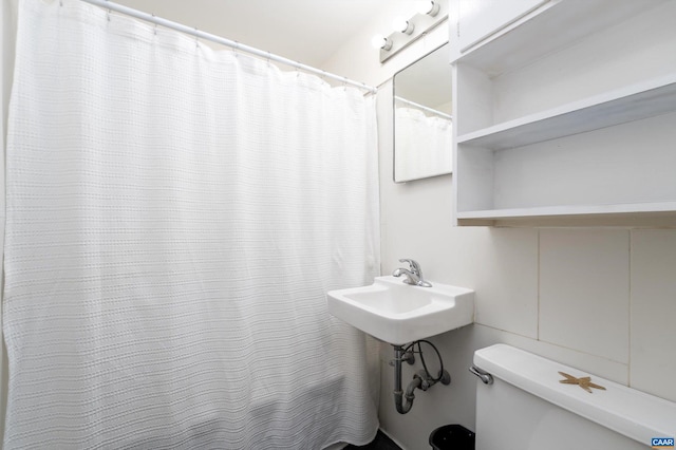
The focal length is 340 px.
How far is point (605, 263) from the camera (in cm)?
88.9
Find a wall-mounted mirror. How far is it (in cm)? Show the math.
Position in the image: (424, 118)
Edge pixels: (418, 179), (431, 52)
Apparent span = √((431 - 418)² + (179 - 52)²) = 128 px
Physical span ≈ 50.0 cm
Depth = focal length × physical span / apparent span = 340 × 50.0 / 128 = 132.8 cm
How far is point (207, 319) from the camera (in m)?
1.17
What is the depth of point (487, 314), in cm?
113.5
